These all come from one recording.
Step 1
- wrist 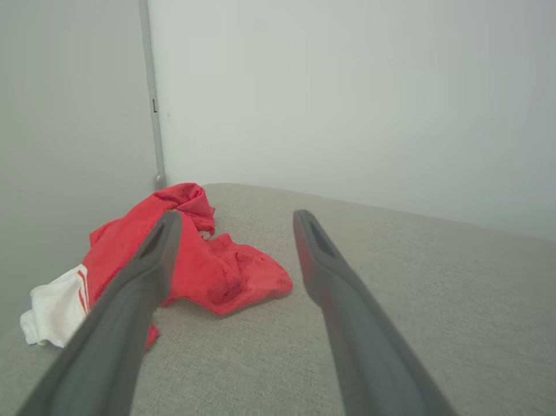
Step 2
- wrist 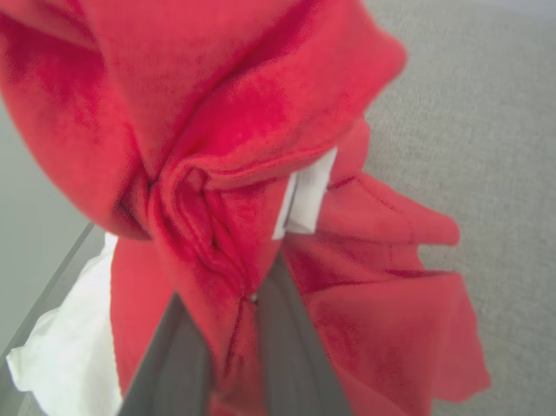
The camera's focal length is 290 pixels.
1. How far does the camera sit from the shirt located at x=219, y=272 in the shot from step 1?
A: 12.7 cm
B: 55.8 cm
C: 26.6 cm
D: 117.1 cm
C
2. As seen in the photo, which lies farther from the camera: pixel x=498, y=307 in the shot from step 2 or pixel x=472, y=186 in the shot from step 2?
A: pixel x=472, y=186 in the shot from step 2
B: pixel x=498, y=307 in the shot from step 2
A
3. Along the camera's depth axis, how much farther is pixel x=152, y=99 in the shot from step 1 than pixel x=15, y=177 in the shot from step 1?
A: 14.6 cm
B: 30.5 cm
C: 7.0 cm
B
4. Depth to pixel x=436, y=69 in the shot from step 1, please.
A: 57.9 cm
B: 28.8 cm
A
